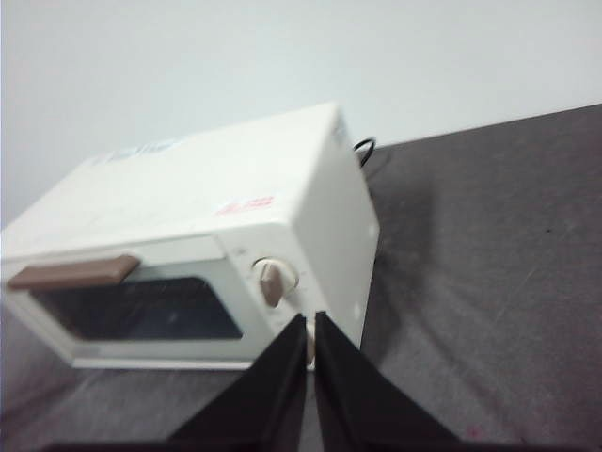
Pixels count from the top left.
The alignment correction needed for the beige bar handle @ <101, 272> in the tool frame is 16.6 centimetres to the left and 8.6 centimetres down.
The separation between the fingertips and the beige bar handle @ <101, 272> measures 27.3 centimetres.
